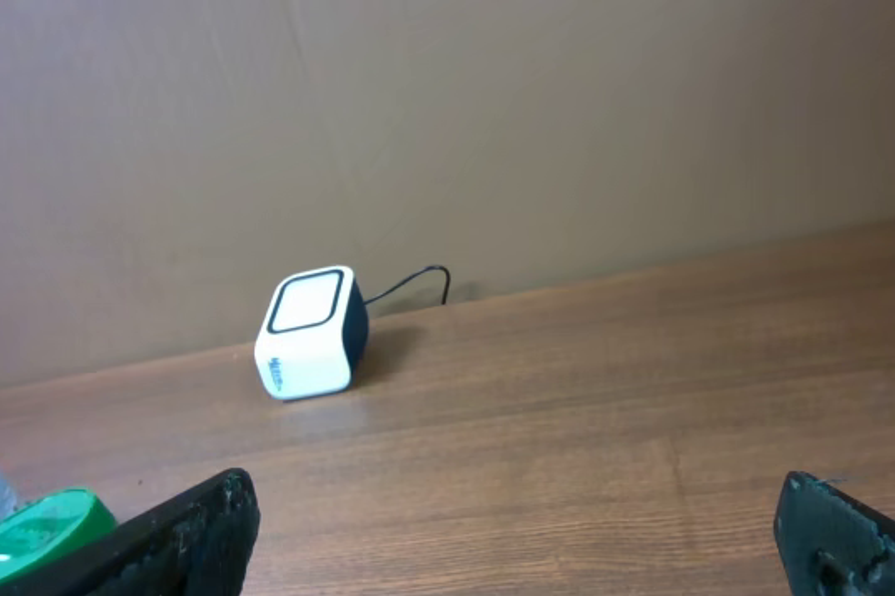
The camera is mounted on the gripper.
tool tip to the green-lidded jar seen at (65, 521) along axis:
14.0 cm
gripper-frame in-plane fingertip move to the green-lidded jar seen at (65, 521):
left: 24.6 cm / down: 16.0 cm
